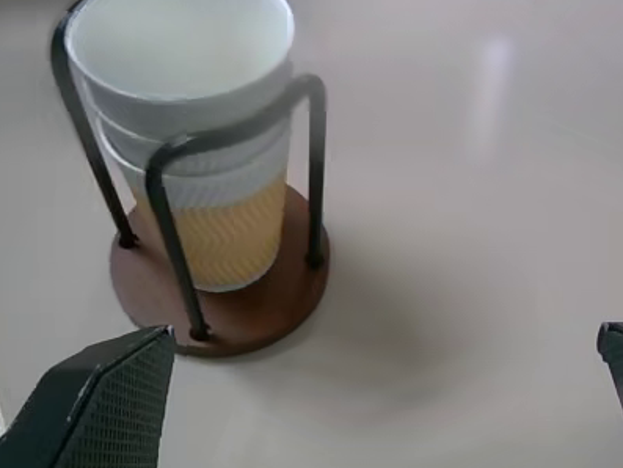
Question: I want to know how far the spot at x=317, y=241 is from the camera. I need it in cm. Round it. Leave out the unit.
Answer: 29

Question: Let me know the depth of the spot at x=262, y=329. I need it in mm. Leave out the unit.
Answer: 275

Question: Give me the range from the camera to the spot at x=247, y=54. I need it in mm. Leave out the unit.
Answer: 201

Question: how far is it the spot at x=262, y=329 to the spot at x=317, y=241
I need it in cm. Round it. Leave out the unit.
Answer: 5

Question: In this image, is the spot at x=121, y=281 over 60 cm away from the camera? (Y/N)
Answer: N

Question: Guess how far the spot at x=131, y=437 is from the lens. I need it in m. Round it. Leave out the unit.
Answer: 0.08

